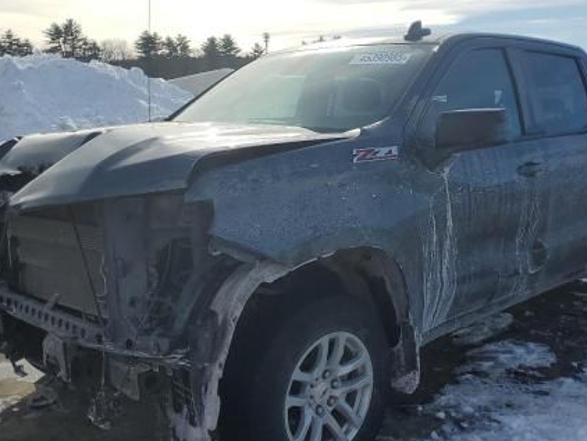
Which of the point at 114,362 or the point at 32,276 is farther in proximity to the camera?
the point at 32,276

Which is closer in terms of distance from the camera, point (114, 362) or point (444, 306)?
point (114, 362)

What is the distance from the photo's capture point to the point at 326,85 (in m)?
4.01

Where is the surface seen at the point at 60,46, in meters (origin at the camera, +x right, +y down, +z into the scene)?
(-17.50, -13.06, 57.51)

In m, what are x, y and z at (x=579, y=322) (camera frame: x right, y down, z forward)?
(2.20, 0.78, 5.45)

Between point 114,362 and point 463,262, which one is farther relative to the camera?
point 463,262

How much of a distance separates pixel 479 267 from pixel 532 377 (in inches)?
38.4

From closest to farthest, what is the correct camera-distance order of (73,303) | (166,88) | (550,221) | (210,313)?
(210,313)
(73,303)
(550,221)
(166,88)

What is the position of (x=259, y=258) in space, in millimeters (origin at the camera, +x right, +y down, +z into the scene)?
(-125, 140, 2725)

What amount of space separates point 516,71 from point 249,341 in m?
2.47

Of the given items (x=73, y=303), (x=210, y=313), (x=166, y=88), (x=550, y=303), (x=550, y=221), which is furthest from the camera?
(x=166, y=88)

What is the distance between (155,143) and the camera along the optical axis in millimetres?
2839

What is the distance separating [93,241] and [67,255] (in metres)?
0.28

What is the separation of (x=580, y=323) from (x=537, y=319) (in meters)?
0.32

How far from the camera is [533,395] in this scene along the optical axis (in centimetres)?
405

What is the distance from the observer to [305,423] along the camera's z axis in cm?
307

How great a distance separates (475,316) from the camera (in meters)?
4.03

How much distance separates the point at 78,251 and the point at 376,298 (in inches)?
53.1

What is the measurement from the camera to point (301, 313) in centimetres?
298

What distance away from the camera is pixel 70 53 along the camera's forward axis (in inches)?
2146

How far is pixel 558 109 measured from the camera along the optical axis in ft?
15.3

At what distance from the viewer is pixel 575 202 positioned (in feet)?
15.0

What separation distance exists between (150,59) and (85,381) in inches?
1902
